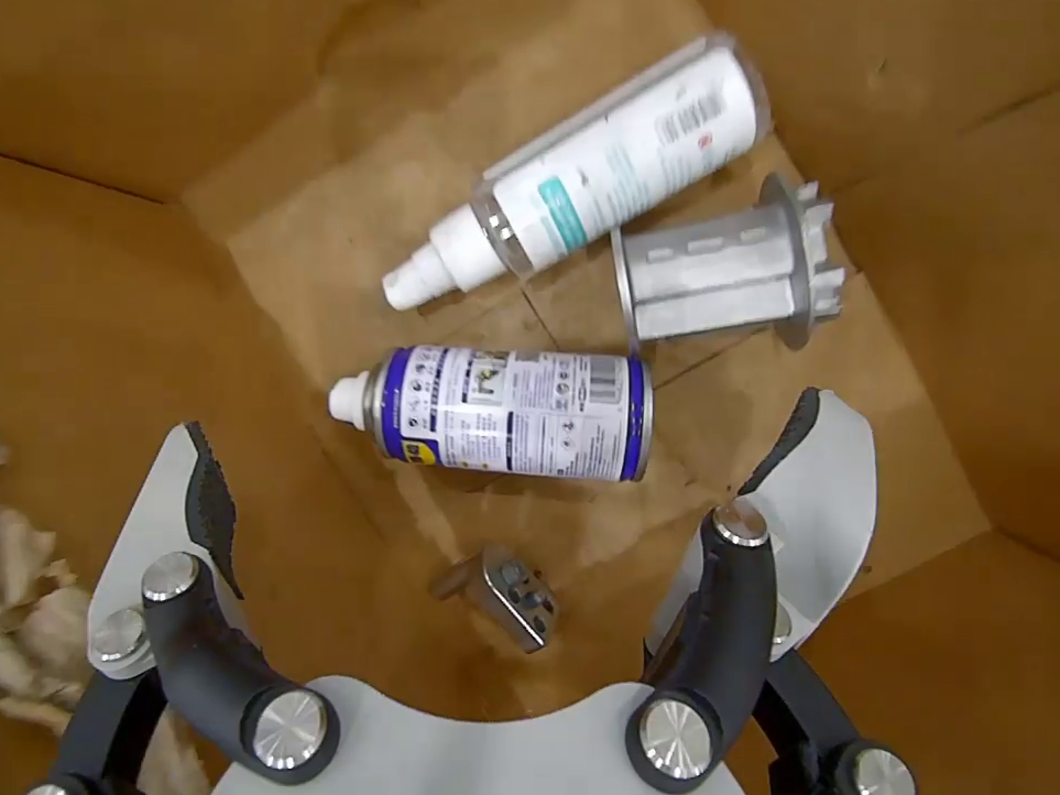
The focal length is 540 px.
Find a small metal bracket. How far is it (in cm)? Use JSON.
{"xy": [512, 596], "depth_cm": 20.4}
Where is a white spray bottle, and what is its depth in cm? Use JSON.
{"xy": [616, 165], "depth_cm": 16.8}
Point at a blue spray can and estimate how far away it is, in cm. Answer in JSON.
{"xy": [517, 410], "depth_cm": 17.4}
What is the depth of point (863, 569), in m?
0.207
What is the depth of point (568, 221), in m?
0.175
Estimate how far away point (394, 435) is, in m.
0.184
